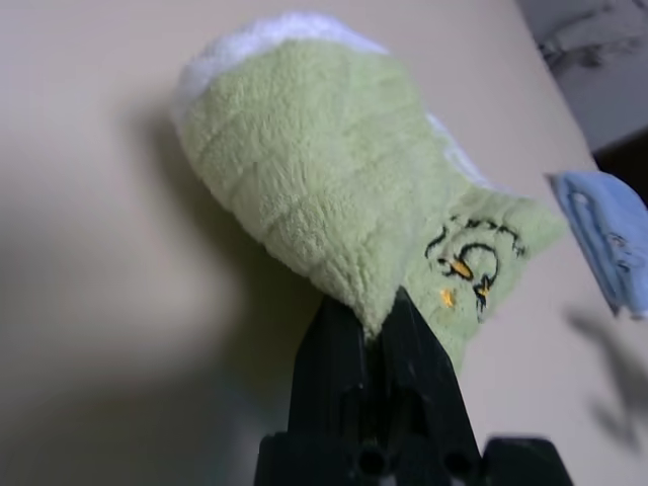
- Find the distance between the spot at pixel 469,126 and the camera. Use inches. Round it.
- ~14 inches
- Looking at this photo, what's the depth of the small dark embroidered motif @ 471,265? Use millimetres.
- ~154 millimetres
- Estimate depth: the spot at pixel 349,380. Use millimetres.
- ~79 millimetres
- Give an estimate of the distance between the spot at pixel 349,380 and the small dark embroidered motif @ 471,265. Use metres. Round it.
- ~0.09 metres
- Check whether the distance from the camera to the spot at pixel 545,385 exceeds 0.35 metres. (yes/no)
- no
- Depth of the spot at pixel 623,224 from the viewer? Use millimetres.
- ~415 millimetres
